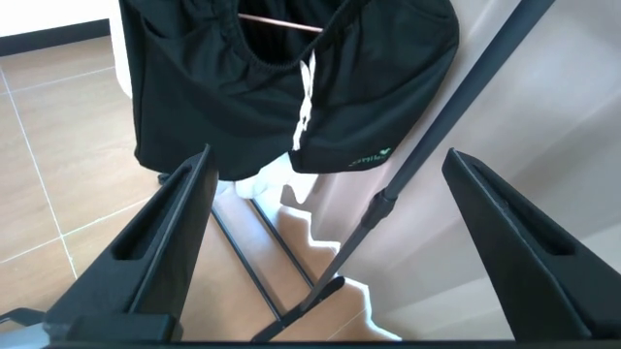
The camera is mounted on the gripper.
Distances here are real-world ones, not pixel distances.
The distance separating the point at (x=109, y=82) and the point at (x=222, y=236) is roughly 102.8cm.
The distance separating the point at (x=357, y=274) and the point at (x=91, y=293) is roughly 119.6cm.
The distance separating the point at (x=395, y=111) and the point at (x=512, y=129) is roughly 18.9cm.
